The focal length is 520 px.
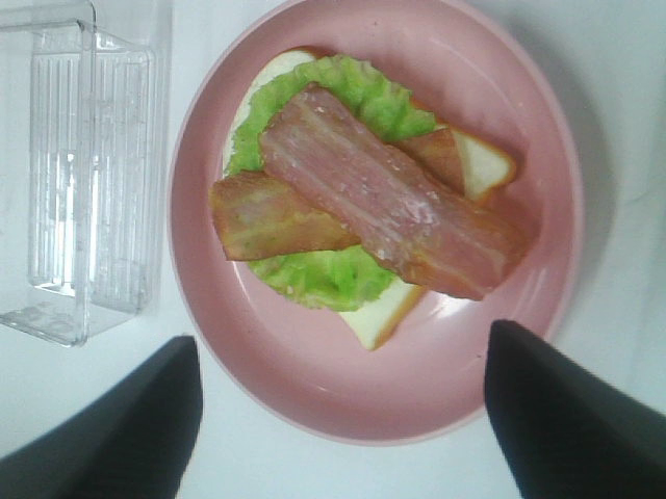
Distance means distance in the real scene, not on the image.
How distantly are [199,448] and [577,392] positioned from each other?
0.294m

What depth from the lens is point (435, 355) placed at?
0.248 m

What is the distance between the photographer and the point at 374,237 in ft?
0.733

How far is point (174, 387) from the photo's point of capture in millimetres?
102

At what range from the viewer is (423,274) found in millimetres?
216

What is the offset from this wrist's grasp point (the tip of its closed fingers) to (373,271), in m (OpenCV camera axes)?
(0.018, -0.013, 0.114)

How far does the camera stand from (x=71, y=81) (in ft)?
1.182

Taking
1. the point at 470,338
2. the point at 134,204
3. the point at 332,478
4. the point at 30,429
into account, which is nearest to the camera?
the point at 470,338

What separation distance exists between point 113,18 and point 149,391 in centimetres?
31.4

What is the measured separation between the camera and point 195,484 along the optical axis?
1.093 ft

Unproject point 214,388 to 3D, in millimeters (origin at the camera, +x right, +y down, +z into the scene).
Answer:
(-72, 96, 319)

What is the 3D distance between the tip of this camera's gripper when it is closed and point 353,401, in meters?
0.151

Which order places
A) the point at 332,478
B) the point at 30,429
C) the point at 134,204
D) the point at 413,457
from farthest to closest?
the point at 30,429 → the point at 134,204 → the point at 332,478 → the point at 413,457

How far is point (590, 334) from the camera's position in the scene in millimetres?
222

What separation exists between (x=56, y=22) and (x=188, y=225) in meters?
0.134

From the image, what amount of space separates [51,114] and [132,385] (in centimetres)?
34.1

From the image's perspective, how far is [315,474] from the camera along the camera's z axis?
29.0 centimetres

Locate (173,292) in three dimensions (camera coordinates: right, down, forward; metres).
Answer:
(-0.101, 0.039, 0.330)

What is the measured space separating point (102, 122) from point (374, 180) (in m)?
0.217

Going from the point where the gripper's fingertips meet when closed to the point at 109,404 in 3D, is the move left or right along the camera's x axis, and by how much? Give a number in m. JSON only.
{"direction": "left", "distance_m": 0.037}

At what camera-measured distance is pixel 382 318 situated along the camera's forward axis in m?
0.239

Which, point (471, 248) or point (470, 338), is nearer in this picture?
point (471, 248)

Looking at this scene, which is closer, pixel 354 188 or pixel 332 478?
pixel 354 188

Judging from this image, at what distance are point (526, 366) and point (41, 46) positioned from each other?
1.310 feet

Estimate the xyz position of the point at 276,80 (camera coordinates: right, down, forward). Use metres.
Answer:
(-0.027, -0.071, 0.245)

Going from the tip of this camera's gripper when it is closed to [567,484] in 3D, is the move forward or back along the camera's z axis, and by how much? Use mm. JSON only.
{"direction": "back", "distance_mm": 36}

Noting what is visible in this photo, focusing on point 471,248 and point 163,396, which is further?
point 471,248
